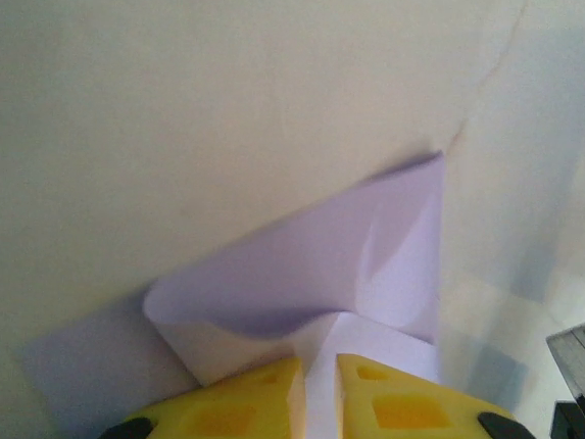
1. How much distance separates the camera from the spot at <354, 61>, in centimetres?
Approximately 7.9 centimetres.
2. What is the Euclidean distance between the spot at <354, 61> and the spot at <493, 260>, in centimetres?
Approximately 10.5 centimetres.
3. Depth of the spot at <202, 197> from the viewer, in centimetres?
Approximately 6.4 centimetres.
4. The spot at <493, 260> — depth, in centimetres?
Approximately 14.8 centimetres.
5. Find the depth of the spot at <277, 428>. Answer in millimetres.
Approximately 61 millimetres.
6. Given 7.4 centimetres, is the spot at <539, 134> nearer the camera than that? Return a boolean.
False
